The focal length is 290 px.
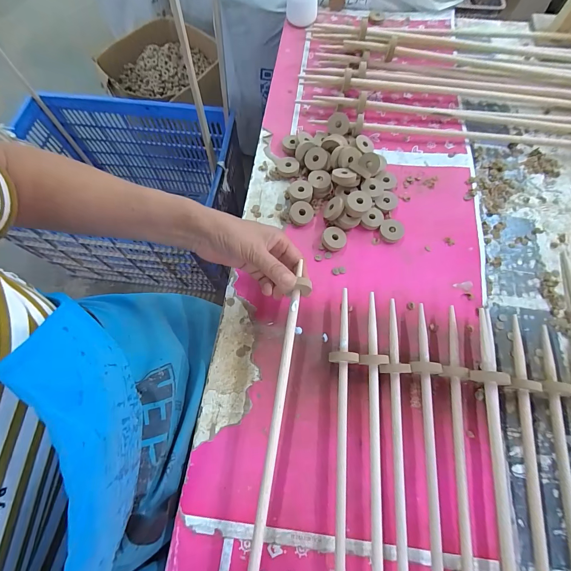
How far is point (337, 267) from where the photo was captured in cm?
41.7

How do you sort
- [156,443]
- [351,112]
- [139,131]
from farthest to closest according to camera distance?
[139,131]
[351,112]
[156,443]

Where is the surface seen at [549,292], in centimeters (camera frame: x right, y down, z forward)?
(36.4, 1.0, 40.5)

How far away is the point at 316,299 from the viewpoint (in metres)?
0.40

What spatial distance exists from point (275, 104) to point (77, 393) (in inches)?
20.83

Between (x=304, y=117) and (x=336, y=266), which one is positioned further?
(x=304, y=117)

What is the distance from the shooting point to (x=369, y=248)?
0.43 meters

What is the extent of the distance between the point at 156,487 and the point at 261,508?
0.339 ft

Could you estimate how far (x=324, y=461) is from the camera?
1.095 feet

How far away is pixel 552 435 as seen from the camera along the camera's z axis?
13.58 inches

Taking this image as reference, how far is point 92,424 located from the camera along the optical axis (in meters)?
0.16

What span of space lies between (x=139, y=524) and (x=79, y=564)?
0.14 meters

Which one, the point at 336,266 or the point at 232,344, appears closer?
the point at 232,344

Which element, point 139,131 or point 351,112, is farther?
point 139,131

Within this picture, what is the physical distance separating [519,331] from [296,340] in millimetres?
287

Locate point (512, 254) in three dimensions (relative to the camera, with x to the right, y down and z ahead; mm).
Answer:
(331, -46, 429)

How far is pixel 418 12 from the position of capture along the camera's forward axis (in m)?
0.62

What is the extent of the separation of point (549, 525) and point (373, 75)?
65.4 centimetres

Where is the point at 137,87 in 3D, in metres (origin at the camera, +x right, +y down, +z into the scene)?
(-0.567, -0.758, 1.123)

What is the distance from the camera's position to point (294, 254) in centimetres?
36.2

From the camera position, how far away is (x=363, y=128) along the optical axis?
48.3cm

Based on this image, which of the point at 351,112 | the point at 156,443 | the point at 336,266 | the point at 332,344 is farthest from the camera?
the point at 351,112

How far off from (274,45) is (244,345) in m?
0.74
